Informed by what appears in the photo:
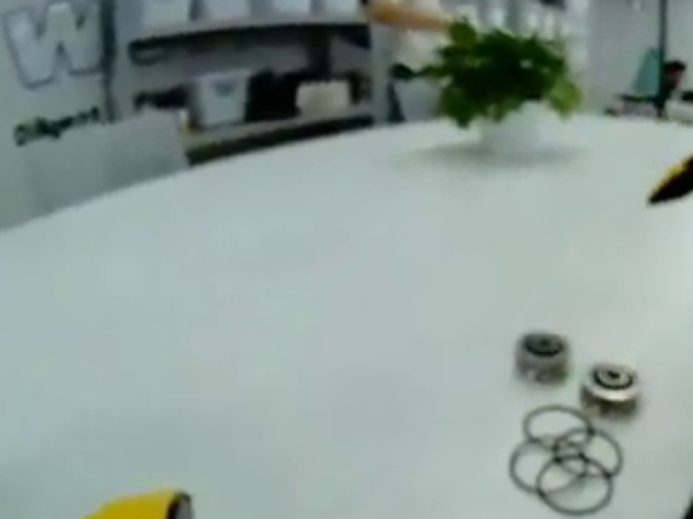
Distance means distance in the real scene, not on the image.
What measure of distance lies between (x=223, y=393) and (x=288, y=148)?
1.019m

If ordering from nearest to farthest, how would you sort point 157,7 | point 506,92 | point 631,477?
point 631,477
point 506,92
point 157,7

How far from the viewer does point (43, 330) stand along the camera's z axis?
45.3cm

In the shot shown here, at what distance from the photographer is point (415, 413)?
29.7cm

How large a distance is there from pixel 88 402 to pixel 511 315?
0.372 meters

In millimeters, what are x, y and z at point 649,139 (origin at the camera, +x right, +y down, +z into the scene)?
(906, -385, 1197)

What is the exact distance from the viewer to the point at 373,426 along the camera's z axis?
0.291 metres

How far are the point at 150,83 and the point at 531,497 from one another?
2.750 m

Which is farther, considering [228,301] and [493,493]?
[228,301]

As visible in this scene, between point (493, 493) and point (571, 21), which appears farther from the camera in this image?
point (571, 21)

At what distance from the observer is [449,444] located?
0.267m

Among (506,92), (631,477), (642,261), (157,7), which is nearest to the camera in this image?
(631,477)

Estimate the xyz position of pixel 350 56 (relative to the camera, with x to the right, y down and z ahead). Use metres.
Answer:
(-0.017, -1.384, 3.048)

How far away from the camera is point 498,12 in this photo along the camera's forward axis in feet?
10.643

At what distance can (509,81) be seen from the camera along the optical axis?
86.7 cm

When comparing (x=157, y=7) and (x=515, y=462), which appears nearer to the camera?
(x=515, y=462)

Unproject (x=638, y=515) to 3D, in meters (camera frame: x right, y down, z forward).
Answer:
(0.147, 0.138, 0.188)

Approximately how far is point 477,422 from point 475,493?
0.193ft

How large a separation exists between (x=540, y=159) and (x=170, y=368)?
0.860 m

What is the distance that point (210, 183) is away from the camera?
0.977 metres

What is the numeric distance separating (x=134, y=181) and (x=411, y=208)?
2.825ft

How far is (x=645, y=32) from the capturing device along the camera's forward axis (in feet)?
12.584

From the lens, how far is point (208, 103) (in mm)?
2306
